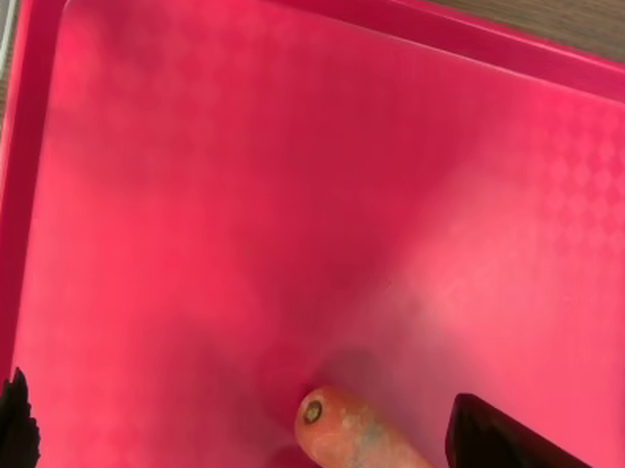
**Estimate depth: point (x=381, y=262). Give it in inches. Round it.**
about 11 inches

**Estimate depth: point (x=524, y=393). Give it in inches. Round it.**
about 12 inches

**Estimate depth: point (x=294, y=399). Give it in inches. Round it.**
about 10 inches

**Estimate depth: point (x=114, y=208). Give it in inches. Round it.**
about 8 inches

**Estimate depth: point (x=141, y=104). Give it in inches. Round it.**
about 9 inches

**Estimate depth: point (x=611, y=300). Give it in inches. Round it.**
about 13 inches

